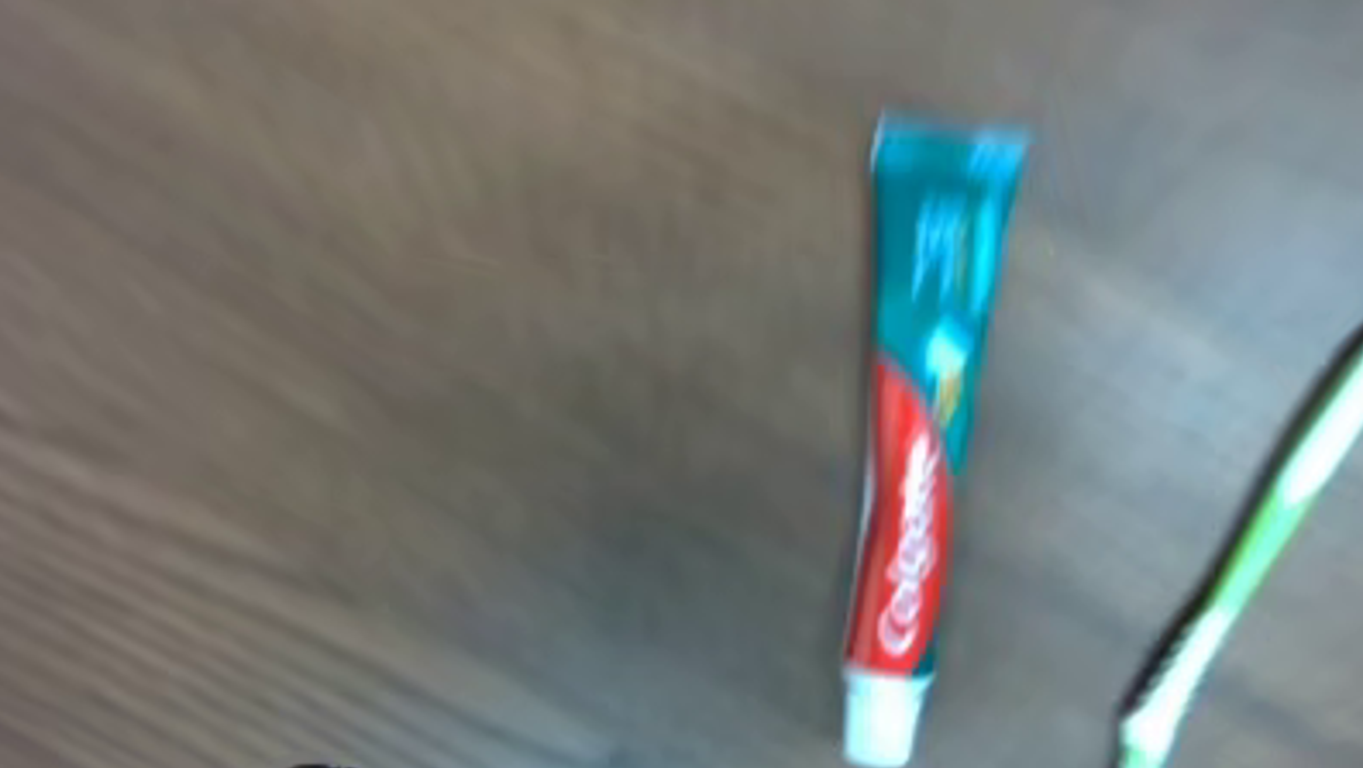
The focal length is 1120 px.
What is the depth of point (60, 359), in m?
0.281
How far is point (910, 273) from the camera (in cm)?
24.8
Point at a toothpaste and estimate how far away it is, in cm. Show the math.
Location: (948, 170)
Endpoints: (848, 760), (953, 128)
Apparent size = √((953 − 848)² + (760 − 128)²) = 641 px
True size ≈ 14.6 cm
Distance = focal length × true size ÷ apparent size = 1120 × 14.6 ÷ 641 = 25.5 cm
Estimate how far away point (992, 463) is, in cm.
26.5
